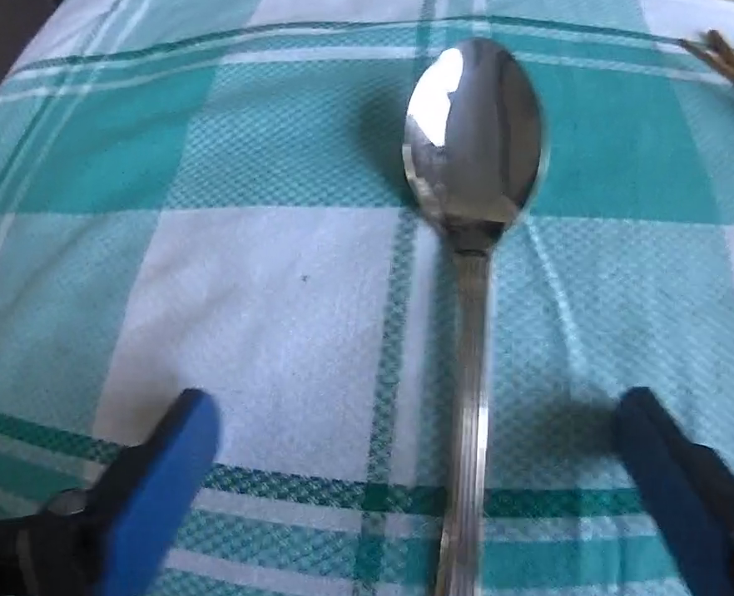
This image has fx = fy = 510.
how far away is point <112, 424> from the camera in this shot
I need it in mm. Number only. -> 125
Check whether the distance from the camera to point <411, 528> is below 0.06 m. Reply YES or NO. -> NO
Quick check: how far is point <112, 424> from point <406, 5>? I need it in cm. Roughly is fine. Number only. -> 19
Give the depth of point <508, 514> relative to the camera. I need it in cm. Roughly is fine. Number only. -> 10
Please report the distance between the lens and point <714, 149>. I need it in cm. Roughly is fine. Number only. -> 14
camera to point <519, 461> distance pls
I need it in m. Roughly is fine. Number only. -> 0.11
